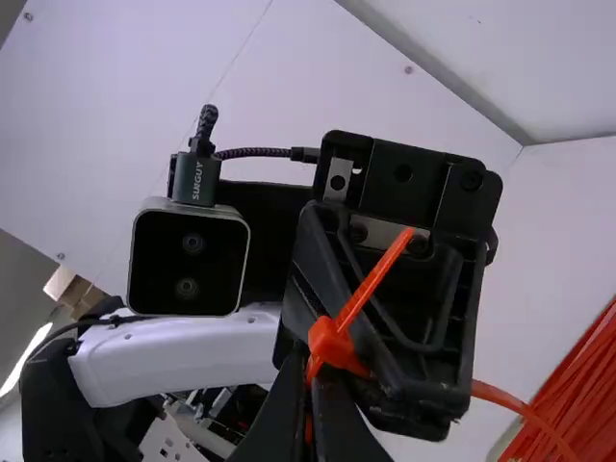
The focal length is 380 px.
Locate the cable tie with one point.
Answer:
(329, 339)

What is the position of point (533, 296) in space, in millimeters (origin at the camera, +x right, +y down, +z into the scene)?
(319, 87, 532)

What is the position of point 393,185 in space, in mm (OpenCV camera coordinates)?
(31, -19, 140)

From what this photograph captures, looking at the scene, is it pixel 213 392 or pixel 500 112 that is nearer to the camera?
pixel 500 112

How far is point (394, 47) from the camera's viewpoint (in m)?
0.761

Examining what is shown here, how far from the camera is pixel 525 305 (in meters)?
0.536

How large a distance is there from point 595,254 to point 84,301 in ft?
9.510

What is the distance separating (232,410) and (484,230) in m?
1.887

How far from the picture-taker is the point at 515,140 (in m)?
0.804

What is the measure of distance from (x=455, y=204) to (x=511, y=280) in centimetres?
54.1

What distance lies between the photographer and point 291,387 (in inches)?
2.88

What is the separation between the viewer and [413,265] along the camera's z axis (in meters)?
0.123

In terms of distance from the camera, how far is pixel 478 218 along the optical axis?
5.20 inches

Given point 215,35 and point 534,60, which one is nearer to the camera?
point 534,60

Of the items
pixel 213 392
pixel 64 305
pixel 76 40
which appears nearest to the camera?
pixel 76 40

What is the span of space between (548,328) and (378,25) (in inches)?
25.10

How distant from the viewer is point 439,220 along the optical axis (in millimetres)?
134

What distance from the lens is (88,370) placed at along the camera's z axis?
262mm
